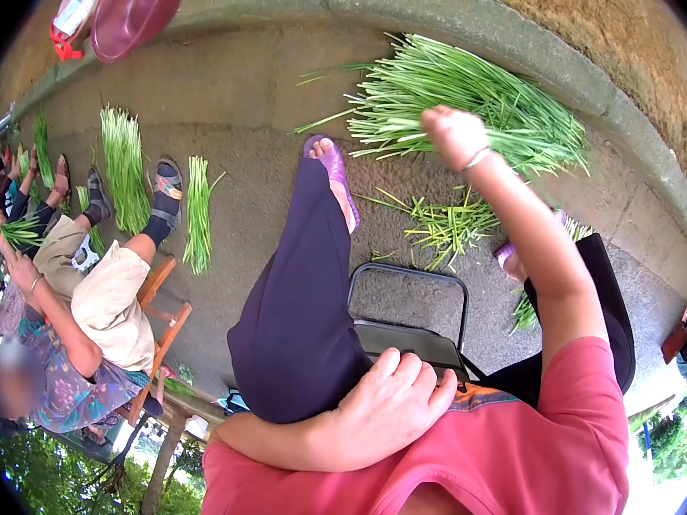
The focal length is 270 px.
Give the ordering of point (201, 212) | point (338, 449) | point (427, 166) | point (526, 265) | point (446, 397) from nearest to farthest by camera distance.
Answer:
point (338, 449), point (446, 397), point (526, 265), point (427, 166), point (201, 212)

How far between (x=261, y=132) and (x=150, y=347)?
68.2 centimetres

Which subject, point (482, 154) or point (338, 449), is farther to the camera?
point (482, 154)

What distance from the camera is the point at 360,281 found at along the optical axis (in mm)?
727

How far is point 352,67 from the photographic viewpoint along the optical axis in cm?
41.6

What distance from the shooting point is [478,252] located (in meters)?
0.611

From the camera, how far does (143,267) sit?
1.696 ft

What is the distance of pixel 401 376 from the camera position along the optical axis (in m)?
0.204

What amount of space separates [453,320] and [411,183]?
0.460m

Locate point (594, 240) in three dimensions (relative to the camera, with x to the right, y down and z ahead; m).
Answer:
(0.432, -0.031, 0.299)

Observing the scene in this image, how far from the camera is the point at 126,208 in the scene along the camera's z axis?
0.677 meters

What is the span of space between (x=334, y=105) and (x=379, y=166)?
163 mm

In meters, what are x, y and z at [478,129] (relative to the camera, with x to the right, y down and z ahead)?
(0.173, -0.167, 0.280)

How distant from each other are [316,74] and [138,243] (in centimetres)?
57.9

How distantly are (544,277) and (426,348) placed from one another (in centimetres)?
36.7

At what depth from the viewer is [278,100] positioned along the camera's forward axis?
473mm

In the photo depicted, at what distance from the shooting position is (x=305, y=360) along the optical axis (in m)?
0.203

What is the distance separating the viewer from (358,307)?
78.7 centimetres

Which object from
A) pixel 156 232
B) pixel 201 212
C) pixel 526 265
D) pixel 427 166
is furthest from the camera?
pixel 201 212

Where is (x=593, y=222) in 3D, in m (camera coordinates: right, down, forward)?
(0.685, -0.099, 0.473)

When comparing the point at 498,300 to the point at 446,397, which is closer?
the point at 446,397

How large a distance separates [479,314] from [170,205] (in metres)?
0.975

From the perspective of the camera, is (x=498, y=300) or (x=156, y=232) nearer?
(x=156, y=232)
